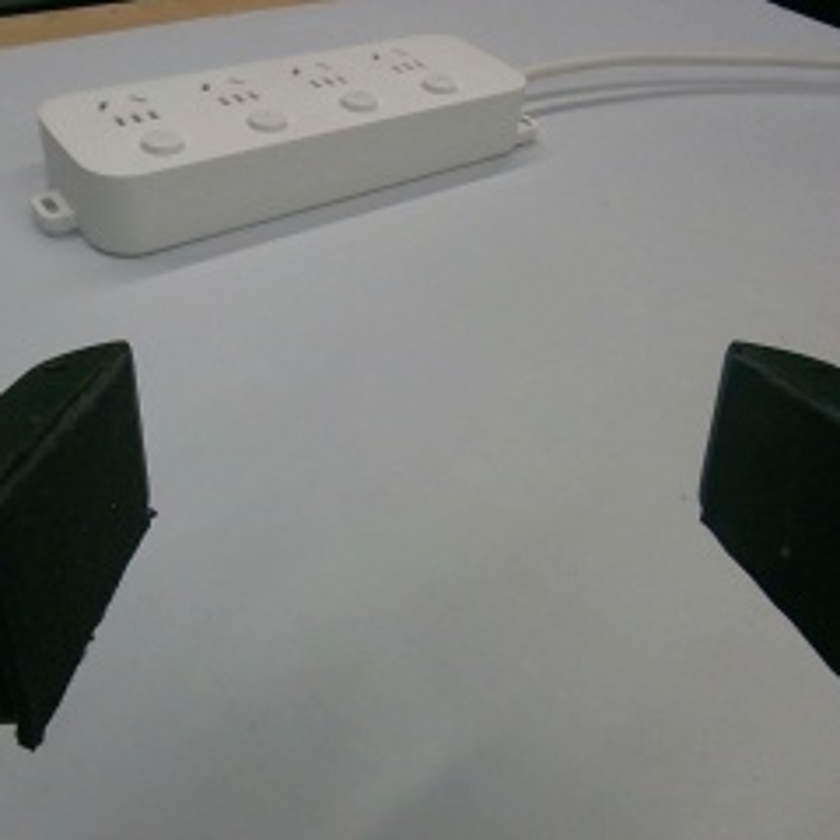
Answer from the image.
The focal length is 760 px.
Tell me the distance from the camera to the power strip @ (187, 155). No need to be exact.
10 inches
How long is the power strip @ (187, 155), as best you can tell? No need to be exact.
8 inches
